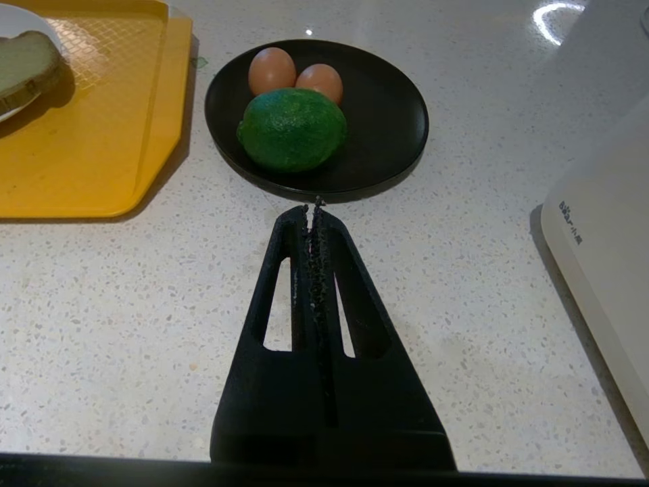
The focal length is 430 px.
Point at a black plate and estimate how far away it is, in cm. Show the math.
Position in the image: (382, 107)
Edges: (205, 118), (428, 118)
Apparent size = 428 - 205 = 223 px
True size ≈ 19.9 cm
Distance from the camera = focal length · true size / apparent size = 430 · 19.9 / 223 = 38.4 cm
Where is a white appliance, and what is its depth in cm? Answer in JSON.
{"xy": [620, 205], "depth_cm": 26.6}
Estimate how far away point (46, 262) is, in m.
0.317
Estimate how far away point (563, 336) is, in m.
0.308
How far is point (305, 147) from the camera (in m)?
0.326
